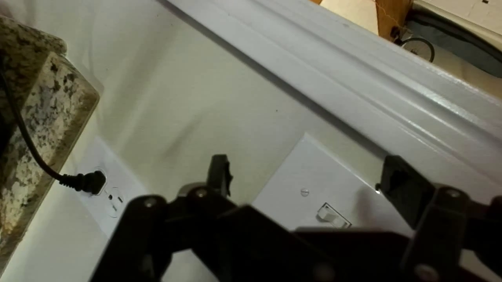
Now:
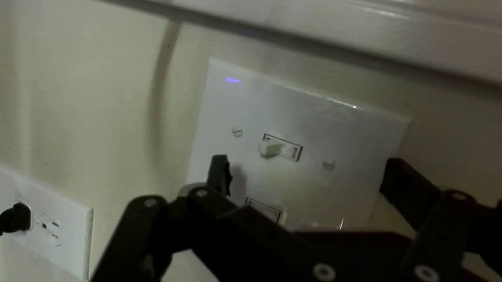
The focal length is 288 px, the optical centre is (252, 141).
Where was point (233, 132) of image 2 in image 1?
[301, 191]
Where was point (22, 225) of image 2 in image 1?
[94, 190]
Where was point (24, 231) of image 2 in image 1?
[92, 194]
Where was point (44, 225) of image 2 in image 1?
[110, 196]
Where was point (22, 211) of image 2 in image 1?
[100, 178]
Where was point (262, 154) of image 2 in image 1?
[320, 217]
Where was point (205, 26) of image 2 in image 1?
[311, 109]
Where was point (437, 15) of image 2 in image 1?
[485, 176]
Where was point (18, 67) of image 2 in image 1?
[153, 75]
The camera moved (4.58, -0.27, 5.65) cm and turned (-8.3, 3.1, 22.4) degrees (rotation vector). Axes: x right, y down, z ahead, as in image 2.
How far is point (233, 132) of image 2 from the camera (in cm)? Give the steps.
In image 1: (301, 191)
Lens distortion: small
With the camera's turn undone = (301, 191) rotated by (8.3, -3.1, -22.4) degrees = (292, 131)
Parallax in x = 292 - 233 = 59 px
Pixels from centre = 292 - 252 = 40 px
Depth = (focal length · move right - pixels from centre · move ahead) / parallax = (288 · 4.58 - 40 · 5.65) / 59 = (1319.04 - 226) / 59 = 1093.04 / 59 = 18.5 cm
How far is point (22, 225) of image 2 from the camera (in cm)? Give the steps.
In image 1: (94, 190)
Lens distortion: small
With the camera's turn undone = (94, 190) rotated by (8.3, -3.1, -22.4) degrees = (101, 209)
Parallax in x = 101 - 22 = 79 px
Pixels from centre = 101 - 252 = -151 px
Depth = (focal length · move right - pixels from centre · move ahead) / parallax = (288 · 4.58 - (-151) · 5.65) / 79 = (1319.04 - (-853.15)) / 79 = 2172.19 / 79 = 27.5 cm
